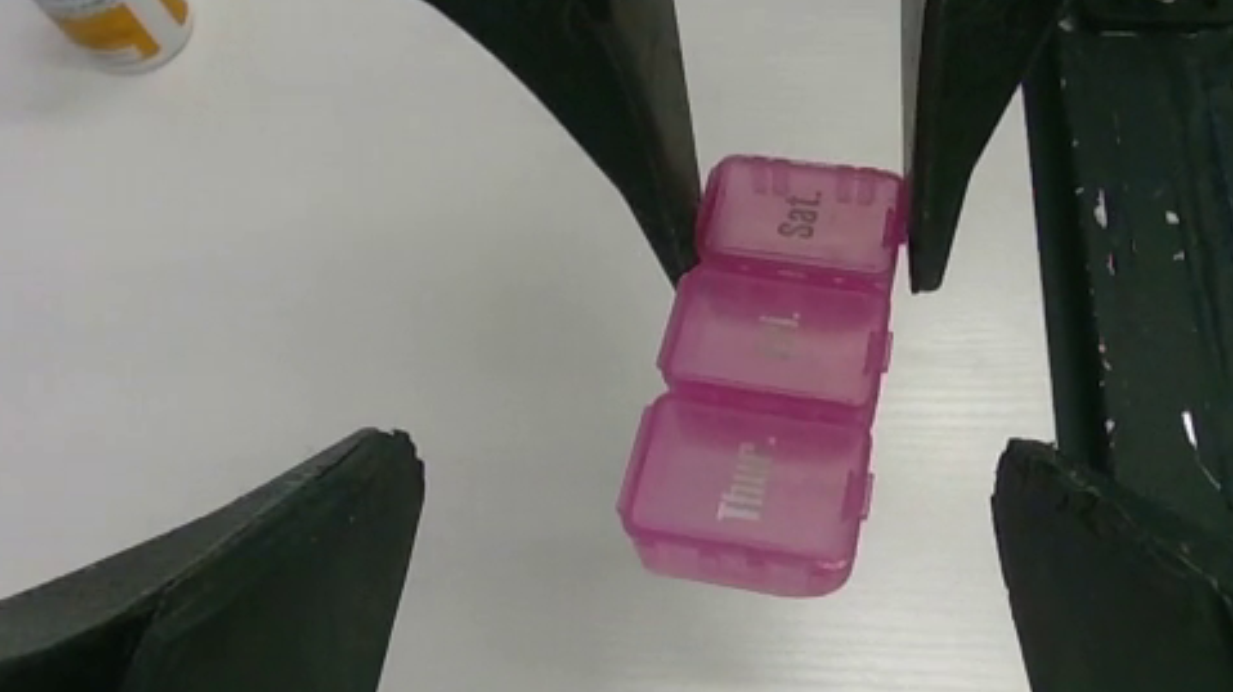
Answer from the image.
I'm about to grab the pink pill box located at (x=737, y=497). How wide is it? roughly 3.9 cm
